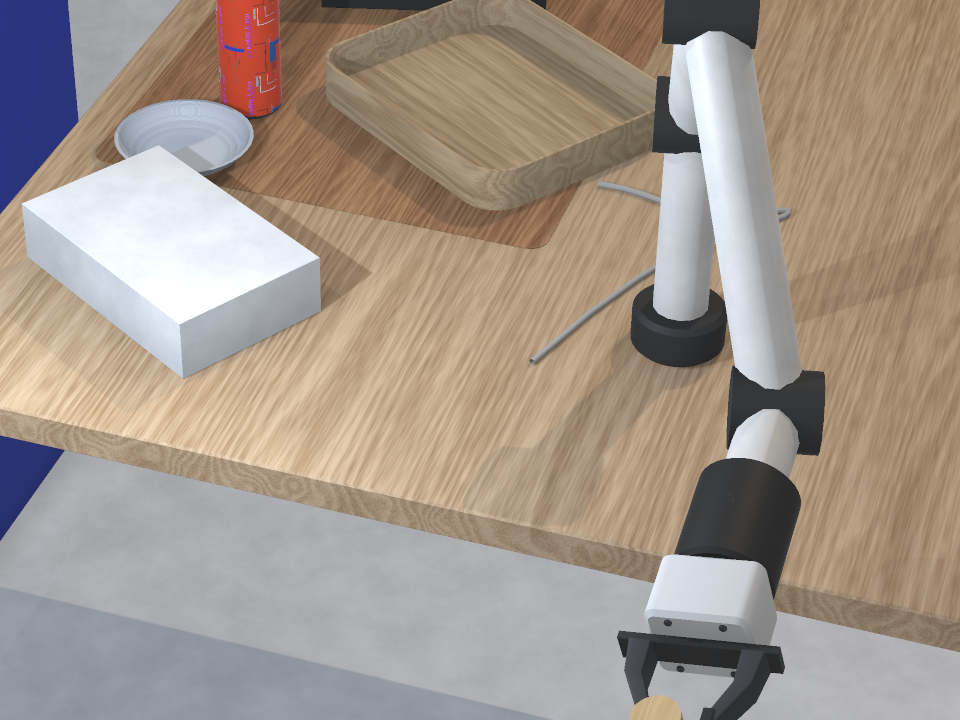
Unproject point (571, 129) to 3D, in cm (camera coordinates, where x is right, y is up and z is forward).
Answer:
(7.8, 19.6, 213.3)

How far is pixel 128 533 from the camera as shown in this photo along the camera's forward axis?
287.0cm

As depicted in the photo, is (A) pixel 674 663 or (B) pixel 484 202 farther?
(B) pixel 484 202

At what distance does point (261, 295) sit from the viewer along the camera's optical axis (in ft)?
6.132

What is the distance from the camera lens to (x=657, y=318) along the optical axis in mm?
1867

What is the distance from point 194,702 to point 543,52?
33.23 inches

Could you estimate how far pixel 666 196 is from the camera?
1811mm

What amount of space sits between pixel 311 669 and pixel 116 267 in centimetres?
92.2

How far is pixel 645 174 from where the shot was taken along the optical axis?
2086 millimetres

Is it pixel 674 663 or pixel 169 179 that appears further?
pixel 169 179

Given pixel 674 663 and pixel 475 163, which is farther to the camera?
pixel 475 163

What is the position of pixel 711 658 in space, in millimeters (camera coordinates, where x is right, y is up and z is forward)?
(138, -178, 1497)

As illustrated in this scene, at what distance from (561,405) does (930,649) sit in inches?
41.07

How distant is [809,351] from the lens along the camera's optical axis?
189.7cm

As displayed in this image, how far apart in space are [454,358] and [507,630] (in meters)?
0.925

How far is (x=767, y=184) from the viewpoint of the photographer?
1.597m

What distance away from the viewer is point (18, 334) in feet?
6.213
